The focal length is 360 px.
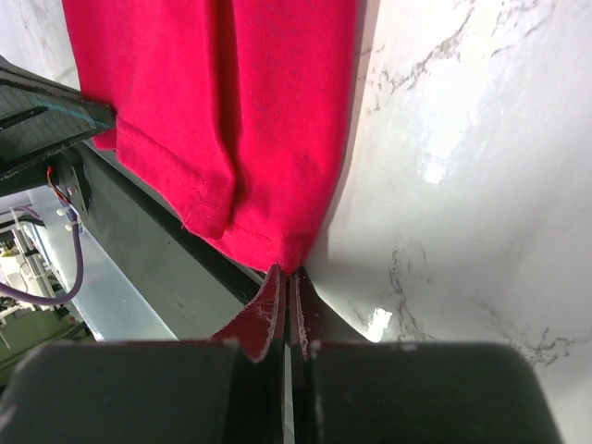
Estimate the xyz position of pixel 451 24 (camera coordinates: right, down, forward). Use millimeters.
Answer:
(33, -42, 76)

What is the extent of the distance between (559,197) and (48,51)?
0.349 meters

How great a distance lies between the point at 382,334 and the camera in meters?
0.129

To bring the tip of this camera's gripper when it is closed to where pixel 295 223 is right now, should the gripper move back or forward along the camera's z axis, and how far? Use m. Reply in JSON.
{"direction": "back", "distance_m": 0.021}

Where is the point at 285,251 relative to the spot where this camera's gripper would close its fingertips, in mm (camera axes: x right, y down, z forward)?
(-1, -10, -15)

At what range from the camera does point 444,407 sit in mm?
30

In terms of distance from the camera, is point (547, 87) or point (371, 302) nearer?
point (547, 87)

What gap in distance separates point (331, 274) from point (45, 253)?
953 millimetres

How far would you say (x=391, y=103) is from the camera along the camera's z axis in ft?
0.305

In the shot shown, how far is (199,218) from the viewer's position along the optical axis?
16.3cm

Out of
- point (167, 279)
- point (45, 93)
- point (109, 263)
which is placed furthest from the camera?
point (109, 263)

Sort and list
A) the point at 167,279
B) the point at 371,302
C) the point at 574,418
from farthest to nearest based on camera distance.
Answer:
the point at 167,279 → the point at 371,302 → the point at 574,418

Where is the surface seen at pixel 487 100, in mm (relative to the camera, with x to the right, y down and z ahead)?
(41, -26, 77)

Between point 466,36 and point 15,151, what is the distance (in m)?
0.237

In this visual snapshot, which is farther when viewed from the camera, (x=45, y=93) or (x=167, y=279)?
(x=167, y=279)

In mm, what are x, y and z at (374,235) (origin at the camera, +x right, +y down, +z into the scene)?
(25, 4, 114)

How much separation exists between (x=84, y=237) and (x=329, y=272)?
0.400m

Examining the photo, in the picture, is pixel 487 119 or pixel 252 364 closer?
pixel 252 364

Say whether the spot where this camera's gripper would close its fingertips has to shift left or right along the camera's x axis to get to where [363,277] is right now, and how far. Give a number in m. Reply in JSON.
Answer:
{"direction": "right", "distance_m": 0.026}

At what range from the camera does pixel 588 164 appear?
69 mm

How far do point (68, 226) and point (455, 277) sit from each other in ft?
1.582

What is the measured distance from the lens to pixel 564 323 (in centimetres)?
8.3

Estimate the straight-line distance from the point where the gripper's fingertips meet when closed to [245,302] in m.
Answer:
0.061

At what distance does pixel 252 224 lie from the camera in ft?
0.477

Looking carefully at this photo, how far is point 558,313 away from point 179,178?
0.152 meters

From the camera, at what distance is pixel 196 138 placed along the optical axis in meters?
0.153

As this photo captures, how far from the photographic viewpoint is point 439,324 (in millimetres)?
109
